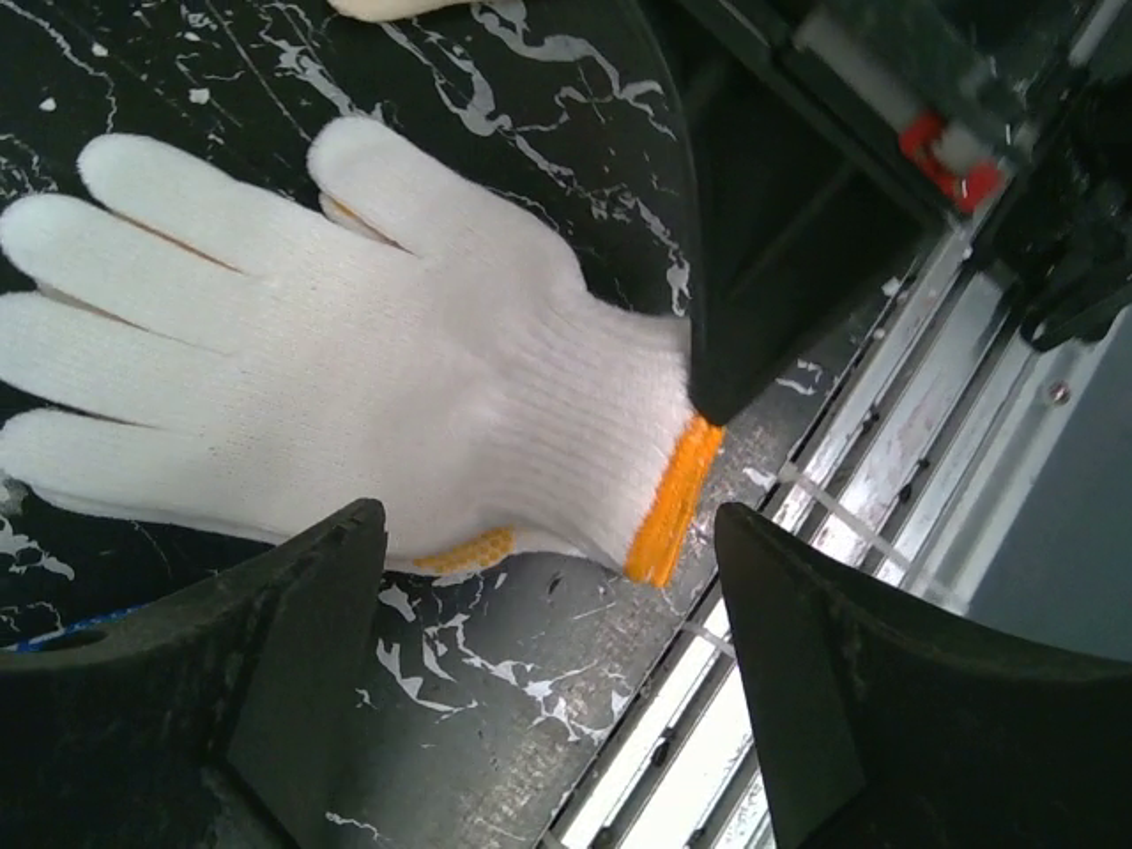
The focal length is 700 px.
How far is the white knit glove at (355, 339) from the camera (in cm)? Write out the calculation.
Physical span ~ 20.7 cm
Edges: (37, 282), (685, 399)
Span in the image = sqrt((685 - 37)**2 + (399 - 282)**2) = 658 px
Distance from the camera = focal length * physical span / span in the image = 700 * 20.7 / 658 = 22.0 cm
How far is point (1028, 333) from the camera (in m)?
0.303
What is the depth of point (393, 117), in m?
0.261
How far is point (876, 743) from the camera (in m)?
0.075
